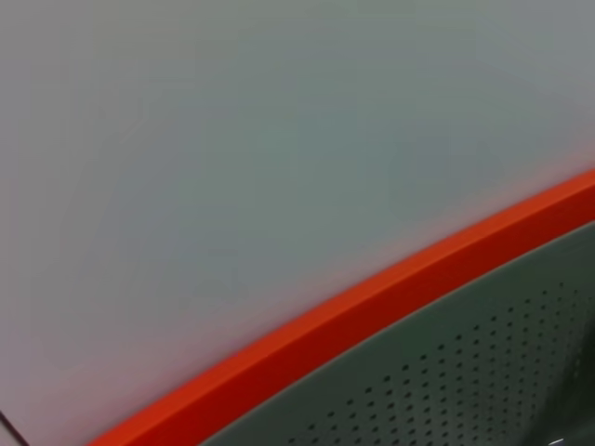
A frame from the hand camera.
**What's the depth of point (323, 418) in this frame? Tell me briefly.**
Looks like 0.25 meters.

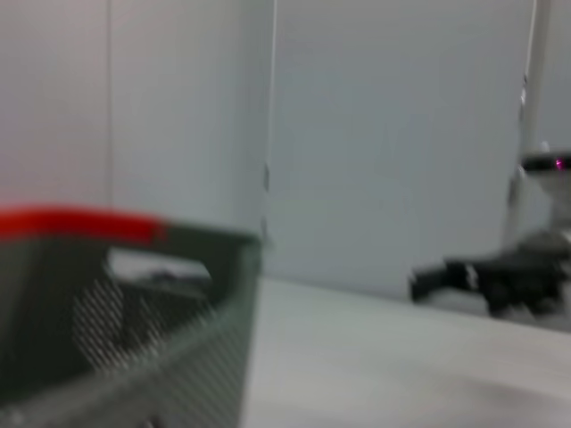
**What's the depth of point (327, 185) in this frame? Tell me briefly.**
Looks like 0.96 meters.

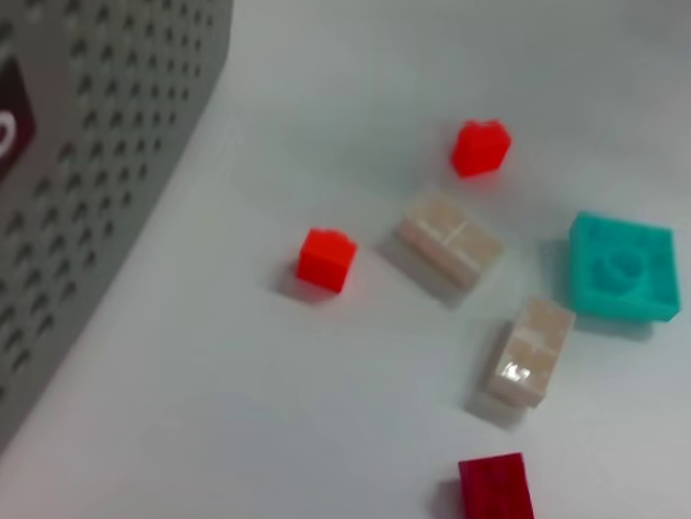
**What's the depth of point (206, 176) in this frame? Tell me briefly.**
Looks like 0.29 meters.

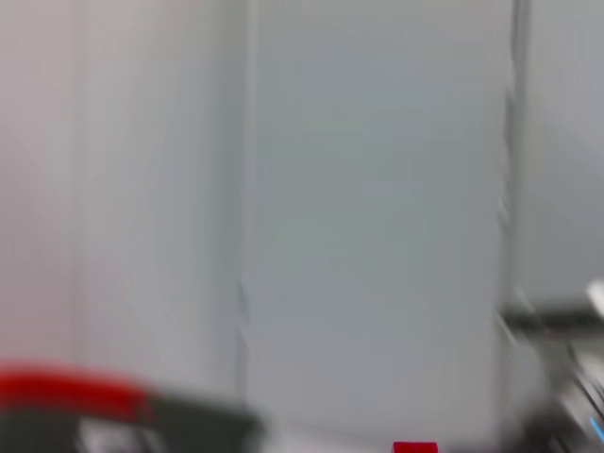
**What's the depth of point (286, 16) in this frame? Tell me briefly.**
Looks like 0.81 meters.

